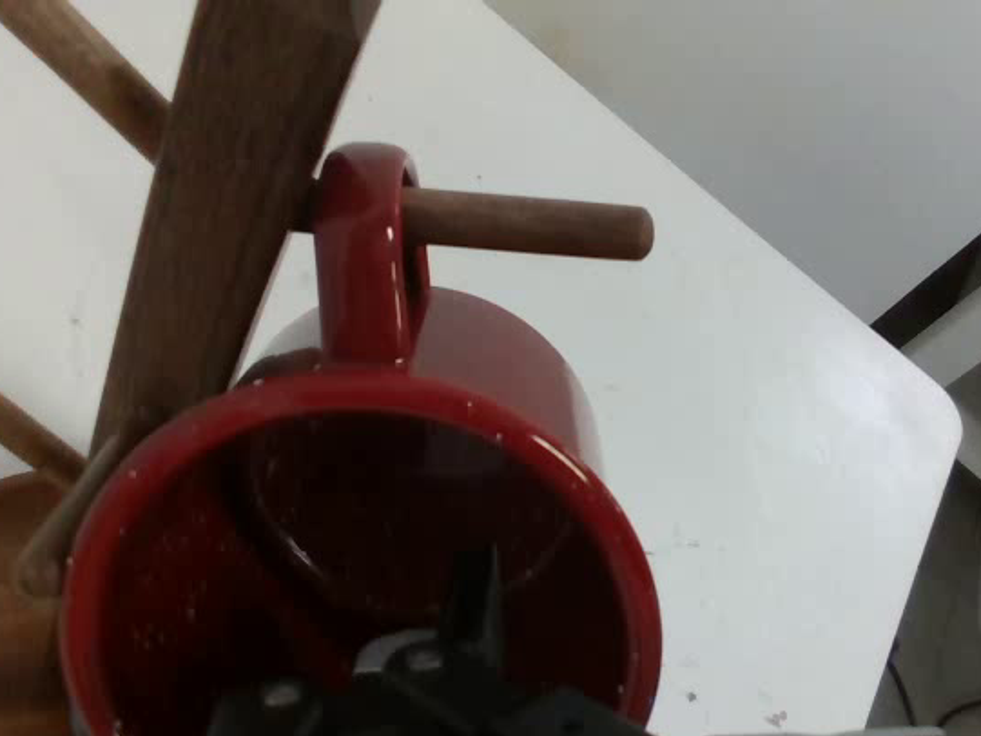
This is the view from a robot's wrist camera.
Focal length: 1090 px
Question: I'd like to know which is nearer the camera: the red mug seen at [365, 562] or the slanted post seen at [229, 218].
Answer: The slanted post.

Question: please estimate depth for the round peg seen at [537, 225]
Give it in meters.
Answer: 0.186 metres.

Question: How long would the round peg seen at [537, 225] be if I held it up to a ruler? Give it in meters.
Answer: 0.043 metres.

